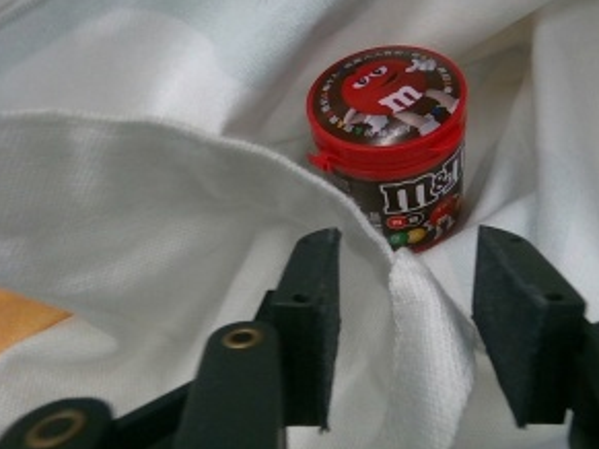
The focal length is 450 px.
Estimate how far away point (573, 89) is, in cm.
21.3
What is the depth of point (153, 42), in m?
0.180
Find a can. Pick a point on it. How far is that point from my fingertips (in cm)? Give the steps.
Where the fingertips would meet: pixel (400, 268), depth ≈ 11.4 cm
Can: pixel (388, 95), depth ≈ 17.3 cm
Forward = object depth − fingertip depth = 17.3 − 11.4 = 5.9 cm
Right of the fingertips ≈ 0.0 cm
Down from the fingertips ≈ -6.3 cm
Straight-line distance = √(forward² + right² + down²) = √(5.9² + 0.0² + (-6.3)²) = 8.6 cm
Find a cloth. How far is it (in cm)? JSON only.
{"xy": [126, 194], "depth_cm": 8.7}
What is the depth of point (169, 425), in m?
0.061
